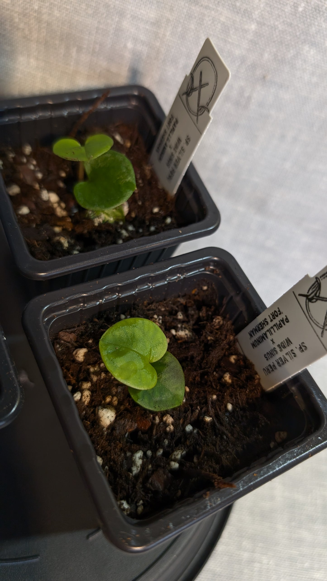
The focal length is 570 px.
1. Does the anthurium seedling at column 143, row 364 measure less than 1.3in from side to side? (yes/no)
yes
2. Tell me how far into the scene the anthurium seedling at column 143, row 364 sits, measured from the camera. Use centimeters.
15.7cm.
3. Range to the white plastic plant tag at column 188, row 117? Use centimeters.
Maybe 18.3cm.
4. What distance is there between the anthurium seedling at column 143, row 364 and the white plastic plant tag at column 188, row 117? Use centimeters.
Approximately 8.1cm.
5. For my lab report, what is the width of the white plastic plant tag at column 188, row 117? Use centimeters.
Something like 1.3cm.
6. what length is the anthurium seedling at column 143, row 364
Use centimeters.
It's about 2.9cm long.
